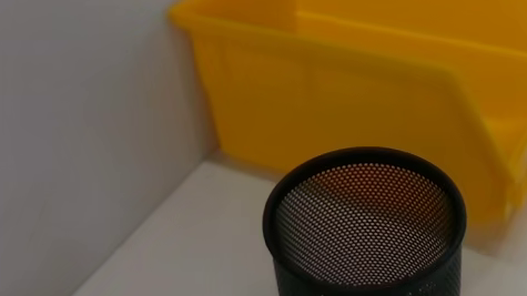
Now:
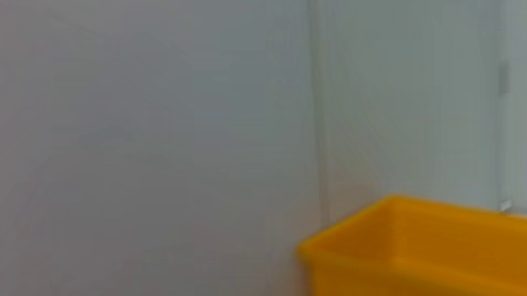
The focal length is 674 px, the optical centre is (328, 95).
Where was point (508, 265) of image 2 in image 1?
[436, 14]
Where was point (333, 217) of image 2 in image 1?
out of view
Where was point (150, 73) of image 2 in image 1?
out of view
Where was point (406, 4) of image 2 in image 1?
out of view
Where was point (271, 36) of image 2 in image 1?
out of view
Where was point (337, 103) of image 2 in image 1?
out of view
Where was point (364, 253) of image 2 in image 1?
[259, 12]
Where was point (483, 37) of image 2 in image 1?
out of view
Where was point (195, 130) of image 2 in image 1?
out of view
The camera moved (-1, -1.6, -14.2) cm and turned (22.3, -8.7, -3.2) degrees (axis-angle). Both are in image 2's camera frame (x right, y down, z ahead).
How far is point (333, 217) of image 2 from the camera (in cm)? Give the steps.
Match in image 1: out of view, so can't triangulate
Estimated depth ≈ 58.2 cm
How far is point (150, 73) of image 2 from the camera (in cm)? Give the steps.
Match in image 1: out of view, so can't triangulate
Estimated depth ≈ 41.8 cm
